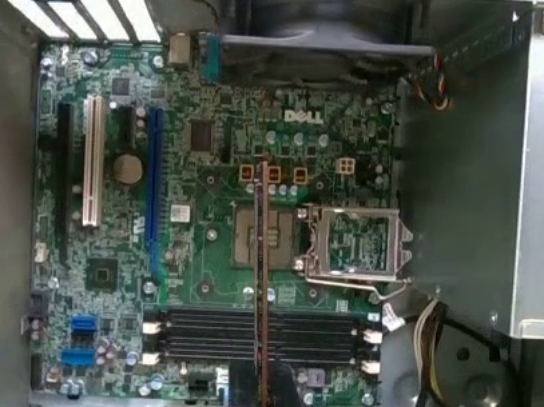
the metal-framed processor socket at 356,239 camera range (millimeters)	372
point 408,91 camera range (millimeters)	375
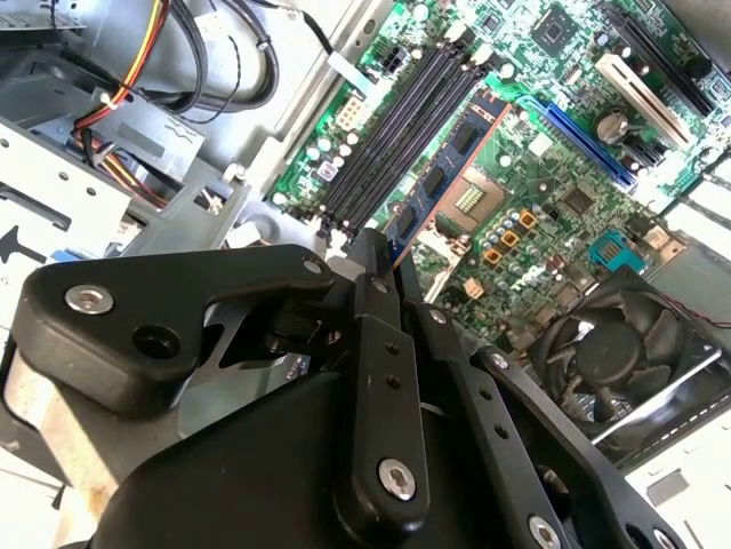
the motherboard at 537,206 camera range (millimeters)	330
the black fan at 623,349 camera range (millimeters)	269
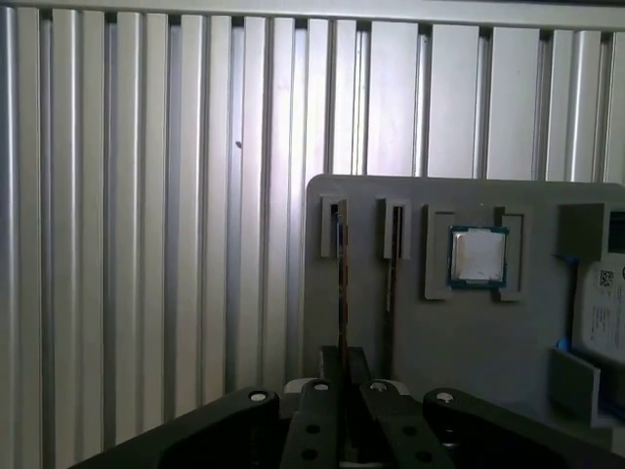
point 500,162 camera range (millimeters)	249
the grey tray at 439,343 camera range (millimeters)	246
